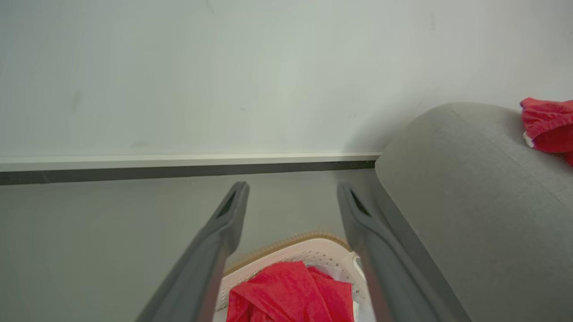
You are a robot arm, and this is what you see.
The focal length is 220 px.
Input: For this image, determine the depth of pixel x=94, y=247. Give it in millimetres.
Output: Roughly 365 millimetres.
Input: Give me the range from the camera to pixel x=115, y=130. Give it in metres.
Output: Looks like 0.373 metres.
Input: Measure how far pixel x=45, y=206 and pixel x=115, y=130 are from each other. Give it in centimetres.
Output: Close to 20.2 centimetres.
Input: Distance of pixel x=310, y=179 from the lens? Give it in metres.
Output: About 0.621 metres.
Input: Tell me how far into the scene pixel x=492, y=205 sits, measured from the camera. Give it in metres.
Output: About 0.329 metres from the camera.
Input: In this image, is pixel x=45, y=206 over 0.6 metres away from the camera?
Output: nope
